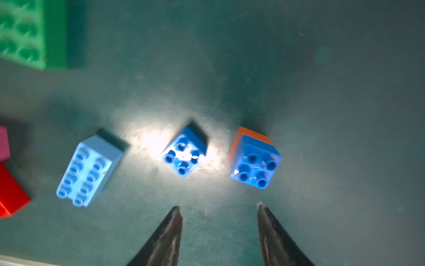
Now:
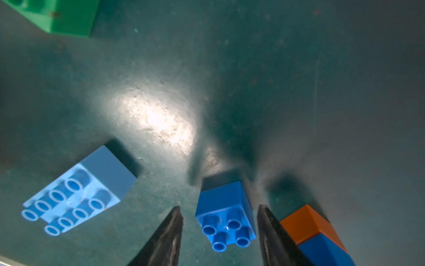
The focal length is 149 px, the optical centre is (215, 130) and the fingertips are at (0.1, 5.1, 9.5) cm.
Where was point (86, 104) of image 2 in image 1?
[78, 110]
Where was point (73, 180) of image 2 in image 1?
[78, 152]
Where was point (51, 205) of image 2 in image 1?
[71, 179]
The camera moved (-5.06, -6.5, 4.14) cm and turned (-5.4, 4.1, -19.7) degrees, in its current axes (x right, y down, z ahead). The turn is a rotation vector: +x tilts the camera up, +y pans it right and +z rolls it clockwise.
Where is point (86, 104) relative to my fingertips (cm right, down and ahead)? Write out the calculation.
Same point in image 1: (78, 110)
Lens distortion: small
With the camera's turn undone = (78, 110) rotated by (5.4, -4.1, 19.7) degrees = (71, 42)
Shift in y = 42 - 104 = -62 px
Pixels from centre = 42 - 130 = -88 px
Depth = (focal length × move down - pixels from centre × move ahead) / shift = (149 × (-6.5) - (-88) × 4.14) / (-62) = (-968.5 - (-364.32)) / (-62) = -604.18 / (-62) = 9.7 cm
Right of the camera = (x - centre x) × depth / focal length = (86 - 215) × 9.7 / 149 = -8.4 cm
Down from the camera = (y - centre y) × depth / focal length = (104 - 130) × 9.7 / 149 = -1.7 cm
Offset = (right, down, depth) - fingertips = (-8.4, -1.7, 9.7) - (0.1, 5.1, 9.5) = (-8.5, -6.8, 0.2) cm
Between the fingers? no
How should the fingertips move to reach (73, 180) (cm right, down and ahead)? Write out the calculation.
Same point in image 1: (78, 152)
Lens distortion: small
With the camera's turn undone = (78, 152) rotated by (5.4, -4.1, 19.7) degrees = (59, 86)
Shift in y = 86 - 180 = -94 px
Pixels from centre = 86 - 130 = -44 px
Depth = (focal length × move down - pixels from centre × move ahead) / shift = (149 × (-6.5) - (-44) × 4.14) / (-94) = (-968.5 - (-182.16)) / (-94) = -786.34 / (-94) = 8.4 cm
Right of the camera ≈ -8.0 cm
Down from the camera ≈ 2.6 cm
Offset = (right, down, depth) - fingertips = (-8.0, 2.6, 8.4) - (0.1, 5.1, 9.5) = (-8.1, -2.5, -1.1) cm
Between the fingers? no
